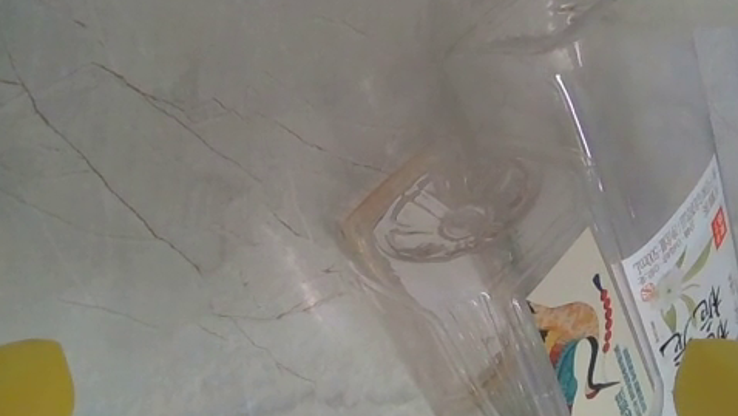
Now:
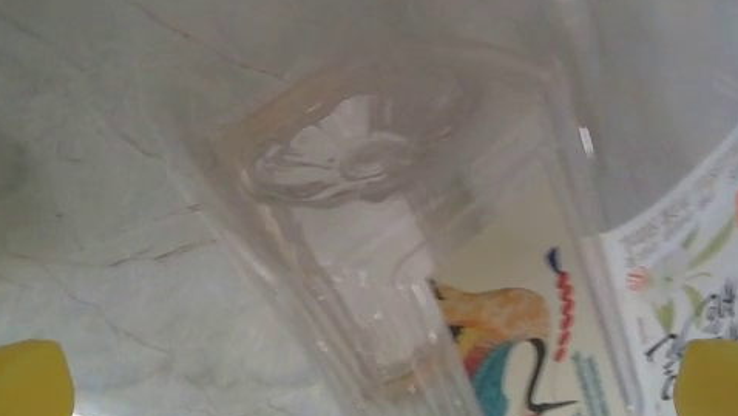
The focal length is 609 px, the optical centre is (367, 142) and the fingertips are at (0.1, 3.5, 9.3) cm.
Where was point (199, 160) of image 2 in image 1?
[333, 236]
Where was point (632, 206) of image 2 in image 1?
[639, 238]
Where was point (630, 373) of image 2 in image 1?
[652, 362]
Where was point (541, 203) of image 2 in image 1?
[586, 244]
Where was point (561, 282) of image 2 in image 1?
[603, 296]
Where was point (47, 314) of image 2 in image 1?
[237, 357]
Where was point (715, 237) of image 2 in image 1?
[699, 257]
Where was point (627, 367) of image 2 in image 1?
[649, 357]
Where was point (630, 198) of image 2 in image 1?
[637, 234]
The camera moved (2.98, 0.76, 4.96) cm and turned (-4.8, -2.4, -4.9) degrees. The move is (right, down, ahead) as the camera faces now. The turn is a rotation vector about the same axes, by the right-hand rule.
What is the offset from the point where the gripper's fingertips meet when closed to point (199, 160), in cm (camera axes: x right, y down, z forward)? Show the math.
In image 1: (333, 236)
Lens distortion: small
Without the rotation = (333, 236) rotated by (4.8, 2.4, 4.9) degrees = (353, 182)
Shift in x = 353 - 199 = 154 px
Pixels from centre = 353 - 367 = -14 px
Depth = (focal length * move right - pixels from centre * move ahead) / shift = (609 * 2.98 - (-14) * 4.96) / 154 = (1814.82 - (-69.44)) / 154 = 1884.26 / 154 = 12.2 cm
Right of the camera = (x - centre x) * depth / focal length = (199 - 367) * 12.2 / 609 = -3.4 cm
Down from the camera = (y - centre y) * depth / focal length = (160 - 142) * 12.2 / 609 = 0.4 cm
From the fingertips = (right, down, depth) - fingertips = (-3.4, 0.4, 12.2) - (0.1, 3.5, 9.3) = (-3.5, -3.1, 2.9) cm
Between the fingers? no
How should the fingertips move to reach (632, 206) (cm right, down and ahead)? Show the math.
In image 1: (639, 238)
Lens distortion: small
Without the rotation = (639, 238) rotated by (4.8, 2.4, 4.9) degrees = (660, 212)
Shift in x = 660 - 632 = 28 px
Pixels from centre = 660 - 367 = 293 px
Depth = (focal length * move right - pixels from centre * move ahead) / shift = (609 * 2.98 - 293 * 4.96) / 28 = (1814.82 - 1453.28) / 28 = 361.54 / 28 = 12.9 cm
Right of the camera = (x - centre x) * depth / focal length = (632 - 367) * 12.9 / 609 = 5.6 cm
Down from the camera = (y - centre y) * depth / focal length = (206 - 142) * 12.9 / 609 = 1.4 cm
From the fingertips = (right, down, depth) - fingertips = (5.6, 1.4, 12.9) - (0.1, 3.5, 9.3) = (5.5, -2.1, 3.6) cm
Between the fingers? no
